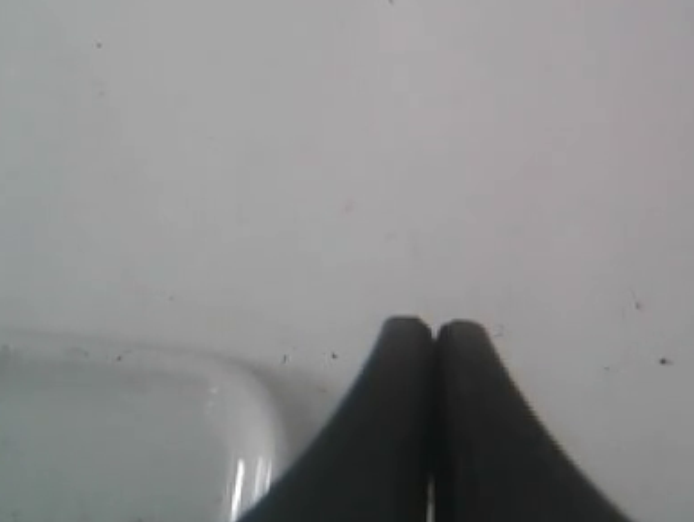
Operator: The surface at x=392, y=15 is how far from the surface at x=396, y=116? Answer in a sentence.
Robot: The distance of the surface at x=396, y=116 from the surface at x=392, y=15 is about 4 centimeters.
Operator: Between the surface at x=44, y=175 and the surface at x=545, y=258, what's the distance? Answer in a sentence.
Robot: The vector from the surface at x=44, y=175 to the surface at x=545, y=258 has a length of 17 centimeters.
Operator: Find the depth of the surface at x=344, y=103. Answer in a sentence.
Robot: The picture puts the surface at x=344, y=103 at a depth of 31 centimeters.
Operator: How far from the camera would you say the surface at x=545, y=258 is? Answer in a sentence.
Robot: Seen from the camera, the surface at x=545, y=258 lies at a depth of 29 centimeters.
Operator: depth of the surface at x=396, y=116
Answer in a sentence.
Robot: By my estimate, the surface at x=396, y=116 is 31 centimeters from the camera.
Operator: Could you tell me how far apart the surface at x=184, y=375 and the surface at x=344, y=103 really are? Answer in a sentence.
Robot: The 3D distance between the surface at x=184, y=375 and the surface at x=344, y=103 comes to 10 centimeters.
